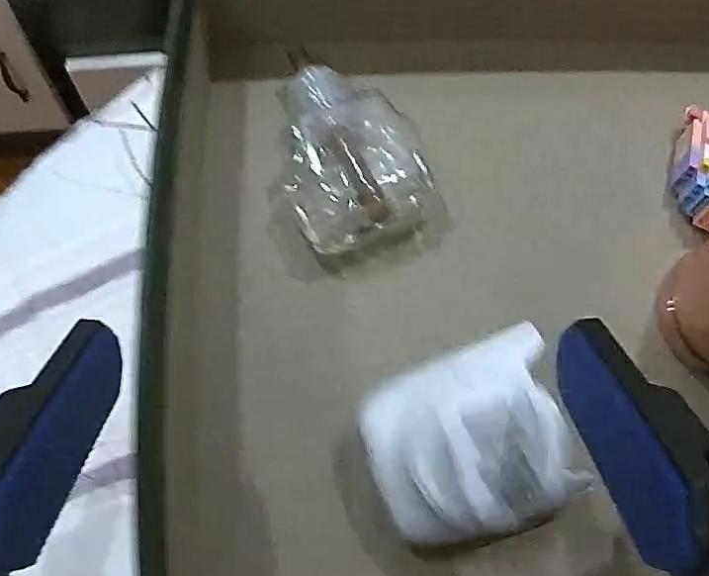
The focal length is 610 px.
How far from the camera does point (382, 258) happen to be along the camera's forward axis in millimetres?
198

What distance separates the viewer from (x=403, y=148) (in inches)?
7.52

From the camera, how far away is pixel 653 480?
0.263 ft

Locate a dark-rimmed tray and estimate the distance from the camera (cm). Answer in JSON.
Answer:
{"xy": [170, 146], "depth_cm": 15.9}

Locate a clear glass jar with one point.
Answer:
(354,162)

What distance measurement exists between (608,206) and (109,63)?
76.9 cm

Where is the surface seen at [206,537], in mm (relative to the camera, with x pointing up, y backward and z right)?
(-75, -166, -42)

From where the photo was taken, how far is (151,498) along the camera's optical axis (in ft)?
0.426

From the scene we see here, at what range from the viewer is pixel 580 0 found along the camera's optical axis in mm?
204

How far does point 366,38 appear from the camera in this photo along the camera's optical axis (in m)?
0.214

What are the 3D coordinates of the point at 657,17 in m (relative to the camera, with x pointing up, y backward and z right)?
(0.105, -0.211, 0.127)

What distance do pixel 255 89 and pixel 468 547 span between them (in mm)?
175

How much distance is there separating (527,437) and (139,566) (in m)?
0.088

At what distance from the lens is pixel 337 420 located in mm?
182

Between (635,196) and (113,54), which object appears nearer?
(635,196)

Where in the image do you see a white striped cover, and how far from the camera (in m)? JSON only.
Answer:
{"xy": [23, 301], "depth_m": 0.189}

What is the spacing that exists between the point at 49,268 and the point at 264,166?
0.084 metres

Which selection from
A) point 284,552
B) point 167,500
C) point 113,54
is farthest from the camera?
point 113,54

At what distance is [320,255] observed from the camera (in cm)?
19.8

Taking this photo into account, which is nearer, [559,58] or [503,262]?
[503,262]
